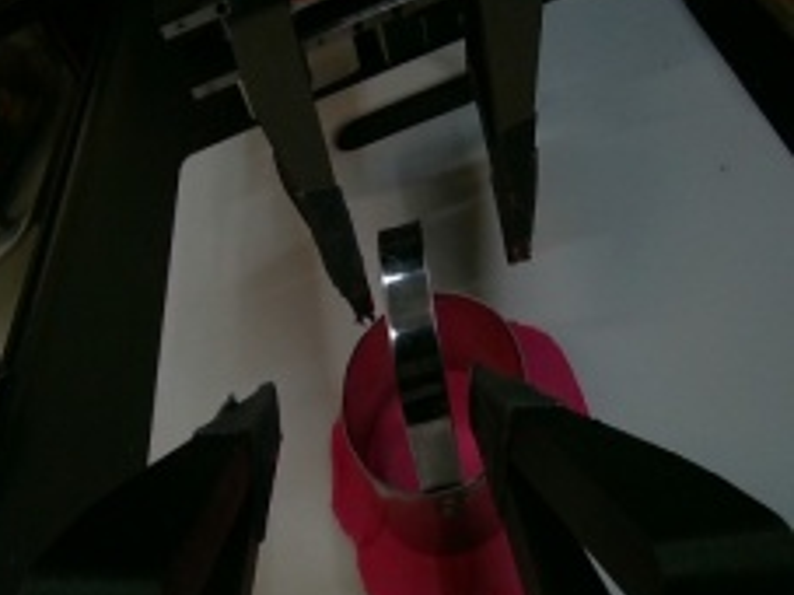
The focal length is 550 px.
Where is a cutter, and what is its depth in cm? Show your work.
Location: (414, 365)
Edges: (396, 360), (438, 353)
Size in pixels = √((438 − 396)² + (360 − 353)²) = 43 px
Physical size ≈ 1.0 cm
Depth = focal length × physical size / size in pixels = 550 × 1.0 / 43 = 12.8 cm
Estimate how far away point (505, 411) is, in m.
0.119
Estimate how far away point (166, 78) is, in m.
0.415
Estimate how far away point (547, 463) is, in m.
0.102
